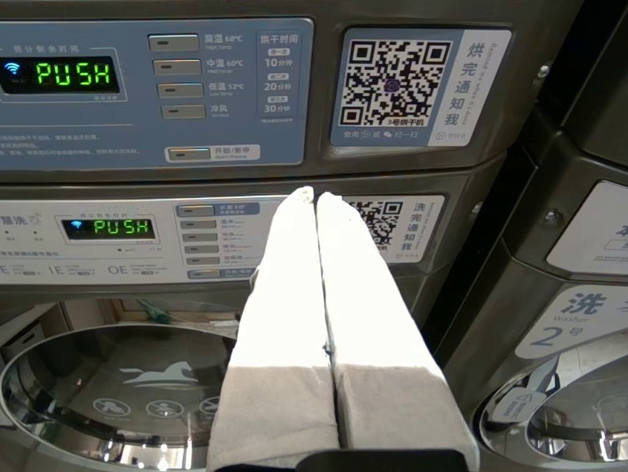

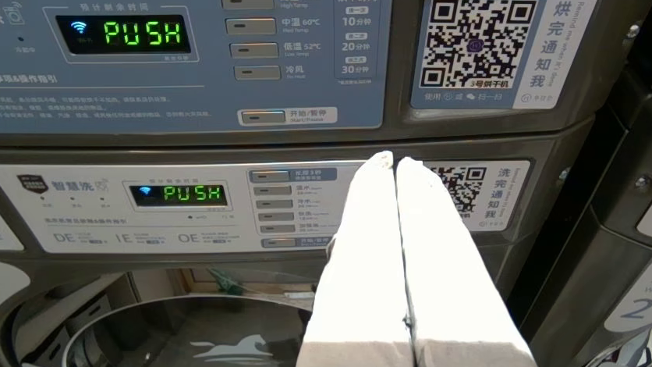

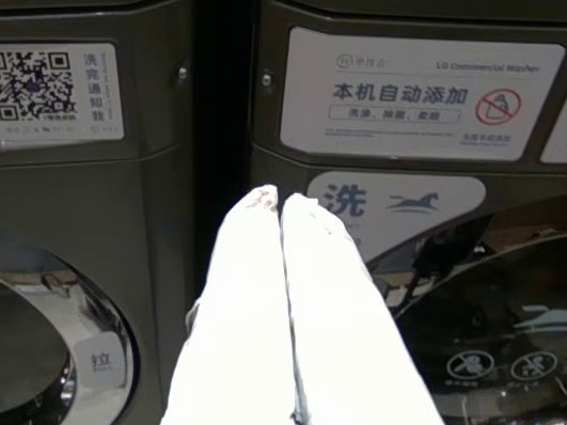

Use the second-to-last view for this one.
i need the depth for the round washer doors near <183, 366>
Roughly 65.6 cm from the viewpoint.
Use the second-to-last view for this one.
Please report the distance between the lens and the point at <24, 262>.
I'd say 46.4 cm.
